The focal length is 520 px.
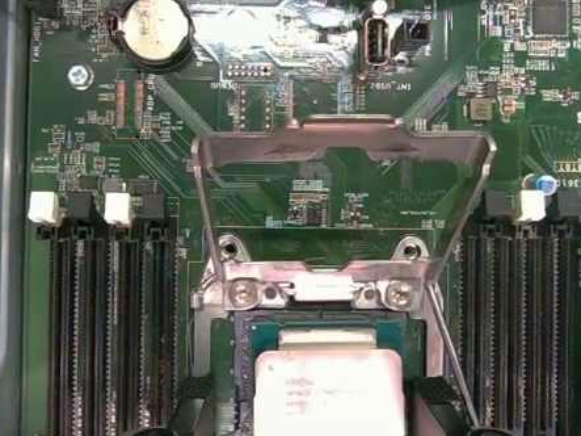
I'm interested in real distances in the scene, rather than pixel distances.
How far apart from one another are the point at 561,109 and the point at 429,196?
0.051 metres

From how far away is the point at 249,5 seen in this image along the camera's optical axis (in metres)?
0.159

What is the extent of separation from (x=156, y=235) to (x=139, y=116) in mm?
38

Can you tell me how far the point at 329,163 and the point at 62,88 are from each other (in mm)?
86

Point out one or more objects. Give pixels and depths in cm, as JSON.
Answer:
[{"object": "hinged load plate", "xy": [336, 155], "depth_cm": 16.1}, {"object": "round coin battery", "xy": [155, 29], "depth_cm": 15.2}, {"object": "cpu", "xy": [331, 418], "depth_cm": 15.0}, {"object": "green motherboard", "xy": [259, 96], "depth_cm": 15.9}]

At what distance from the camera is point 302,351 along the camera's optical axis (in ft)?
0.505

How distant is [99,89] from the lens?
15.8 cm

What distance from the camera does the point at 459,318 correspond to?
0.162m

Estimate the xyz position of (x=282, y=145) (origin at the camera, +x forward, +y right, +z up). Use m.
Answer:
(0.160, -0.002, 0.023)

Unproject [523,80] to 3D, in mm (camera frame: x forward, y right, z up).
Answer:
(162, 74, 43)

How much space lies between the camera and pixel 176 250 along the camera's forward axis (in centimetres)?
15.9

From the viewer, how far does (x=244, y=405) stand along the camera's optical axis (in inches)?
6.21

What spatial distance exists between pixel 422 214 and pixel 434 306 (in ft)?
0.092

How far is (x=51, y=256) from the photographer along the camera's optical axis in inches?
6.10

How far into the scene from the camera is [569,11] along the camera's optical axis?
0.532 feet
